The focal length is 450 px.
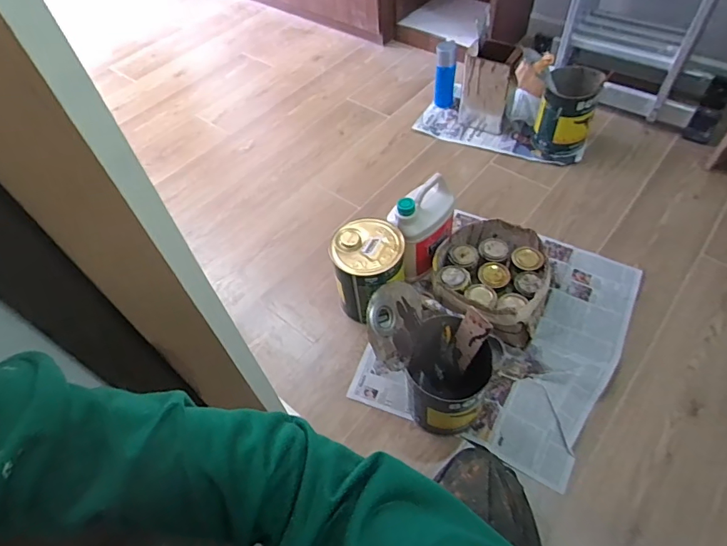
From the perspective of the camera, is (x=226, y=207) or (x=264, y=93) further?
(x=264, y=93)

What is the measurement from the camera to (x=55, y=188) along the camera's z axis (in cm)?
29.6

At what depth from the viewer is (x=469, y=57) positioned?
1.41m

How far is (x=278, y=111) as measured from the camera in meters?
1.71

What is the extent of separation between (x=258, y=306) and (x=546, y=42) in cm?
140.8

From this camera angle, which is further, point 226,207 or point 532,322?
point 226,207

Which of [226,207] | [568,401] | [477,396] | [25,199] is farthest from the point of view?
[226,207]

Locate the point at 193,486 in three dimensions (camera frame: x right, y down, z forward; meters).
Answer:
(-0.089, 0.112, 0.239)

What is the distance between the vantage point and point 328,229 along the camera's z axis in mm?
1297

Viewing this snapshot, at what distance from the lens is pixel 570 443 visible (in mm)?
927

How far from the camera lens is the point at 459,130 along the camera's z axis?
5.122 ft

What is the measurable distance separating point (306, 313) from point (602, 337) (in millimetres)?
711

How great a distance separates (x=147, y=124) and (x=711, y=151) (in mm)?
1904

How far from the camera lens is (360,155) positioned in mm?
1515

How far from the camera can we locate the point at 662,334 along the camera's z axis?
3.442 feet

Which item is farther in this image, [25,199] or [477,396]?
[477,396]

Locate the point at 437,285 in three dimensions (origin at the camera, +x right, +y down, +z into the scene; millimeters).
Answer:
(172, 29, 1065)

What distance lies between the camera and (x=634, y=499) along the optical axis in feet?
2.86

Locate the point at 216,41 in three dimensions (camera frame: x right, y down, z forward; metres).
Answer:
(-0.663, -1.040, 2.046)

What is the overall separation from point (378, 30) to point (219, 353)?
5.740 ft

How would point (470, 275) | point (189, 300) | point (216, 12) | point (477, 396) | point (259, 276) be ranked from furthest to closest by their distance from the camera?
1. point (216, 12)
2. point (259, 276)
3. point (470, 275)
4. point (477, 396)
5. point (189, 300)

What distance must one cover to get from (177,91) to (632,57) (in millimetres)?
1672

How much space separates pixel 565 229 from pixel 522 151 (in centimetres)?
31.3
